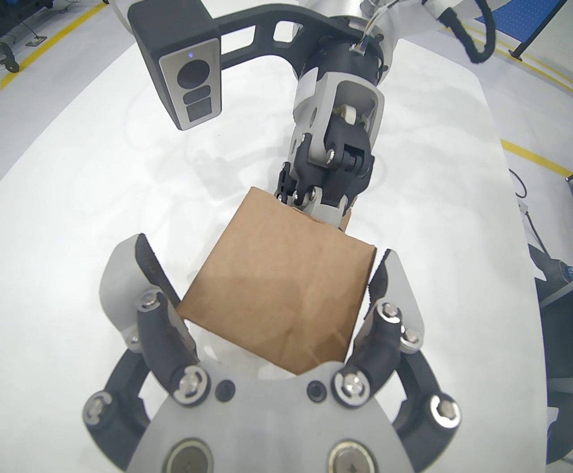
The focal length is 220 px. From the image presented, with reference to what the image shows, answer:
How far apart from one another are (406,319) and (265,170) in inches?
7.58

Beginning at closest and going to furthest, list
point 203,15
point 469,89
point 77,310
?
point 203,15 → point 77,310 → point 469,89

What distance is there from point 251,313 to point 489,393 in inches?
9.50

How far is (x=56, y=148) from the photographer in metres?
0.21

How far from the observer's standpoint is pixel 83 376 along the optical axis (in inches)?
5.45

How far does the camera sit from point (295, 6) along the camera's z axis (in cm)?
11.2

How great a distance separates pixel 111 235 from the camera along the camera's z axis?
0.18 meters

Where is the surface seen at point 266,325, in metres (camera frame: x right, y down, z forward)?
(-0.003, 0.038, 0.095)

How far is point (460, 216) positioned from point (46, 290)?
16.51 inches

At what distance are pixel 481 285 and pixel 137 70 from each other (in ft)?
1.59

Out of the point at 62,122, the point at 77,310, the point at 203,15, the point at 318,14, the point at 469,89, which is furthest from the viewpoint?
the point at 469,89

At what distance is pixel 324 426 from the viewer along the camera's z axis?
5.1 centimetres

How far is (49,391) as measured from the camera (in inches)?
5.14

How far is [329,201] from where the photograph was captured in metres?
0.13

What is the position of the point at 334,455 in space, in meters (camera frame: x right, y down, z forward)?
(0.014, 0.049, 0.045)

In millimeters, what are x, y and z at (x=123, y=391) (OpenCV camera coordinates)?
(-50, 50, 68)

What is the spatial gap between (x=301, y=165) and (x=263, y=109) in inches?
7.52

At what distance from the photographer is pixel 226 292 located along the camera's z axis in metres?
0.10

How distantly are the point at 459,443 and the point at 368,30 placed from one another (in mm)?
307

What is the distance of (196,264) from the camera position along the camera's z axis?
0.18m

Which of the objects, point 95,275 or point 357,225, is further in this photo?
point 357,225

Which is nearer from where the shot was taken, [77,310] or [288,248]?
[288,248]

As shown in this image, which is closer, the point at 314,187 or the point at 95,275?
the point at 314,187
